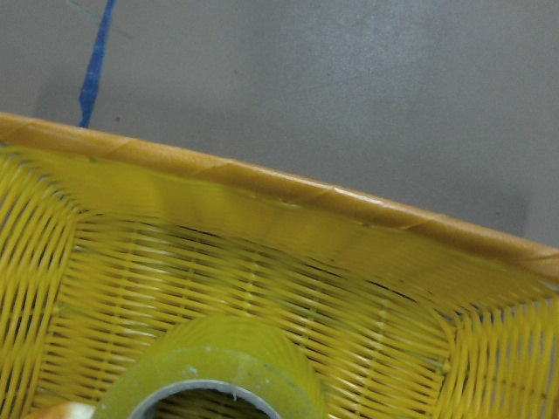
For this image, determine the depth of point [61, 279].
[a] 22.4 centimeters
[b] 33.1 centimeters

[a]

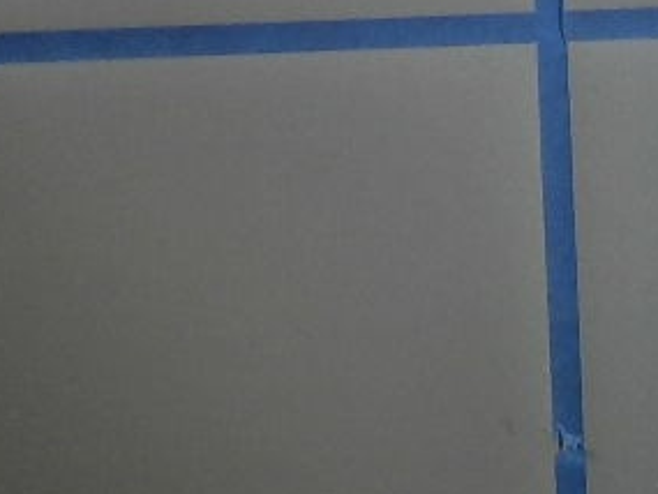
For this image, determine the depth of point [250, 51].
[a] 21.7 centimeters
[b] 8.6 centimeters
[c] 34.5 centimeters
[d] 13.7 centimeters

[c]

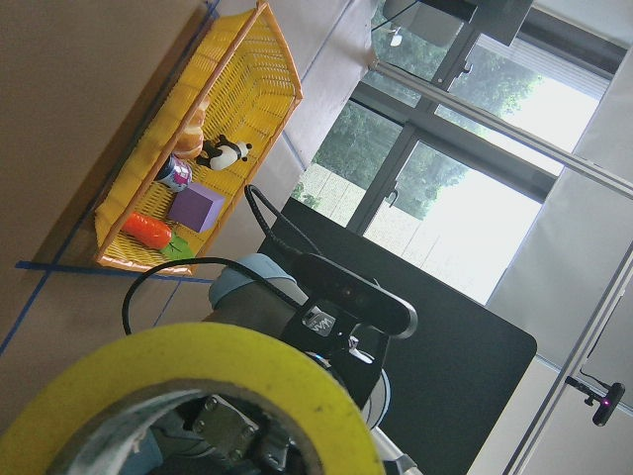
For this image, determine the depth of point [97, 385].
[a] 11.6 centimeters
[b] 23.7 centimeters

[a]

